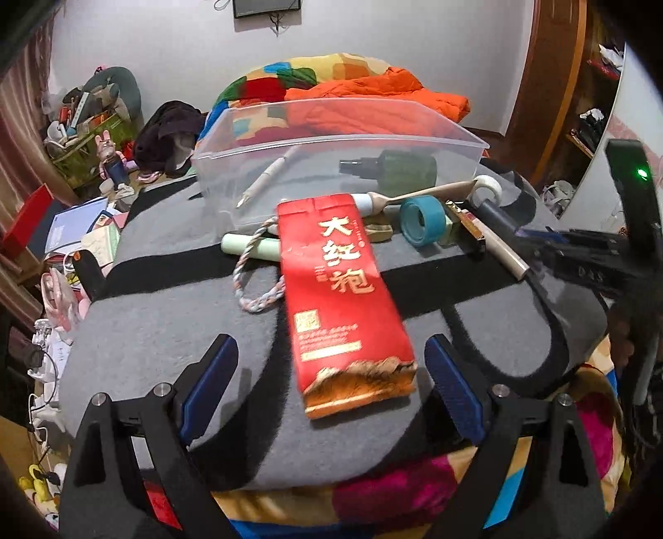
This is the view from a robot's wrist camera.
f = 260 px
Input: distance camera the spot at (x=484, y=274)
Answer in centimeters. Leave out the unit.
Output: 17.7
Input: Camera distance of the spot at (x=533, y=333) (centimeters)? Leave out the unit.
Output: 13.8
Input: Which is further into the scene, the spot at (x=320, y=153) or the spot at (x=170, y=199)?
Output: spot at (x=170, y=199)
